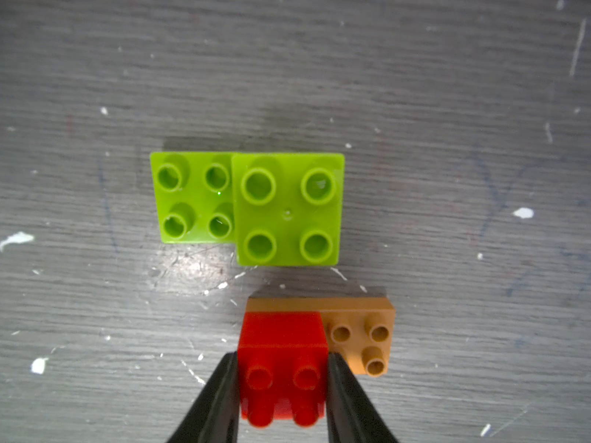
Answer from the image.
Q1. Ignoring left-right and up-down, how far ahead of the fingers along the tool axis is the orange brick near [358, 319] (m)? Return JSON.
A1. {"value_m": 0.011}

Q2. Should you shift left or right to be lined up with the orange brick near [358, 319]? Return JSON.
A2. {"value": "right"}

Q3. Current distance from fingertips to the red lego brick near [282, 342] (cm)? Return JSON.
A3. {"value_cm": 1.8}

